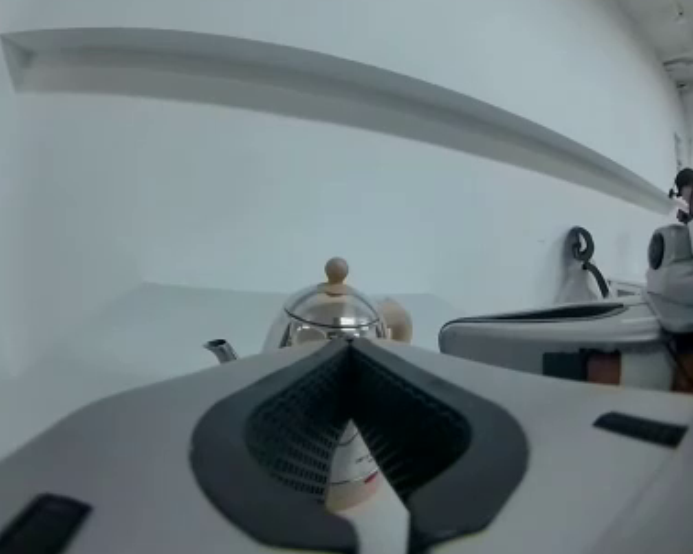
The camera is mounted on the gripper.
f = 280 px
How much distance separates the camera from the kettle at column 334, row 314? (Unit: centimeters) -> 25.5
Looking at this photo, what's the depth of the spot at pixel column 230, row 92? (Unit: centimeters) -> 67.7
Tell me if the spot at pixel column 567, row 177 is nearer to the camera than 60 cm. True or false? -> False.
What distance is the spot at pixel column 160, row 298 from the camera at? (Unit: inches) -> 26.8
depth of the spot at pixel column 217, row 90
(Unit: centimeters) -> 66.4
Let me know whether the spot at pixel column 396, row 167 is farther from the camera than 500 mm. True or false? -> True.
